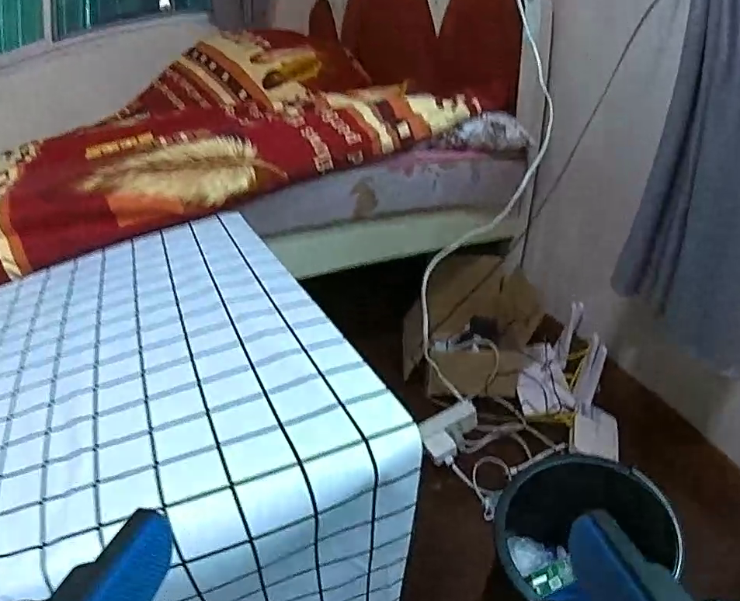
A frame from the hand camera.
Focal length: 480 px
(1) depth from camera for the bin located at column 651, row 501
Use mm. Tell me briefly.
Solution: It's about 479 millimetres away.
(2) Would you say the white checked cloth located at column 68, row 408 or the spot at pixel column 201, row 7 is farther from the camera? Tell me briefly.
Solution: The spot at pixel column 201, row 7.
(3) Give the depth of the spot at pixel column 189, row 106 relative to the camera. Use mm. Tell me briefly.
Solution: 1461 millimetres from the camera.
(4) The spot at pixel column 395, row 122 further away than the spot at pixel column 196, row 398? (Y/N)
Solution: Y.
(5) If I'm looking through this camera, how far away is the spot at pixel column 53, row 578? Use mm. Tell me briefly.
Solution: Depth: 200 millimetres.
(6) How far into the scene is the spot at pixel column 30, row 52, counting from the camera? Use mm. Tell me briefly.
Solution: Around 1472 millimetres.
